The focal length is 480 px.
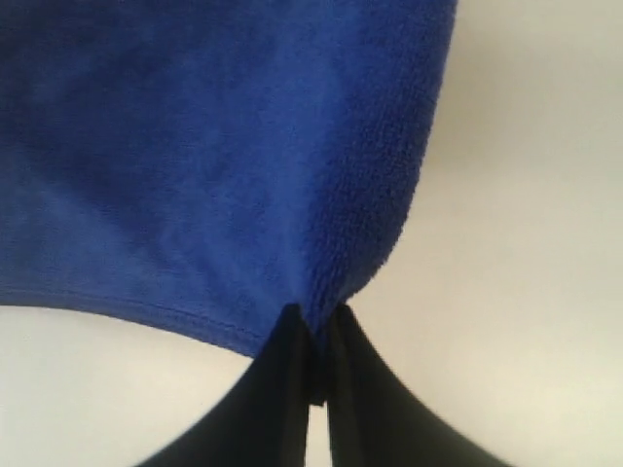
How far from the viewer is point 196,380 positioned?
0.660 ft

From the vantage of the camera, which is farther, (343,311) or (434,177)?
(434,177)

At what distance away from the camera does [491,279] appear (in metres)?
0.204

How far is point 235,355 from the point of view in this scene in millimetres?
200

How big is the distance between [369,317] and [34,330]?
136mm

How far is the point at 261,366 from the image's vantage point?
8.6cm

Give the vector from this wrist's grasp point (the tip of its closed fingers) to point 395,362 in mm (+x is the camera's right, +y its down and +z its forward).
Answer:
(35, 32, 85)

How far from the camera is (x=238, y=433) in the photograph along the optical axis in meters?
0.066

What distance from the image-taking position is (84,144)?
7.92 inches

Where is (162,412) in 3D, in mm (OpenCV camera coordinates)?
(-62, 83, 202)

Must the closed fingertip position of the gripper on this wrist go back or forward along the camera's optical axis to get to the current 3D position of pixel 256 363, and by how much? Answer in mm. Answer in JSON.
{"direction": "back", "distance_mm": 32}

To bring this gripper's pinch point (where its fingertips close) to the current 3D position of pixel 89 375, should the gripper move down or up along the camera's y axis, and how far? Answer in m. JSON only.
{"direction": "down", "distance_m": 0.035}

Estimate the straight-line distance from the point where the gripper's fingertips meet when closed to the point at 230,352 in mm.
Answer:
91

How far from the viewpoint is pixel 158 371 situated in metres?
0.200

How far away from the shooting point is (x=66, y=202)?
198 millimetres

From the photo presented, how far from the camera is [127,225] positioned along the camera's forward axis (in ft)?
0.642

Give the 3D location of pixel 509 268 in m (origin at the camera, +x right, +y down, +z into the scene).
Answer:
(0.084, 0.024, 0.203)

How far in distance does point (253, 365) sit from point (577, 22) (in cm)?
19.1

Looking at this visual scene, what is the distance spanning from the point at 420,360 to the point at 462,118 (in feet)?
0.339

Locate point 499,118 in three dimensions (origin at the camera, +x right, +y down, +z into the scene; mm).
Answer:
(78, -38, 197)

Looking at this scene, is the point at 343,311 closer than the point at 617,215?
Yes

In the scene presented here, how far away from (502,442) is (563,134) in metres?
0.134

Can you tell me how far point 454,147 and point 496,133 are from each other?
0.061 feet

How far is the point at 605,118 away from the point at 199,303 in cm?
18.1
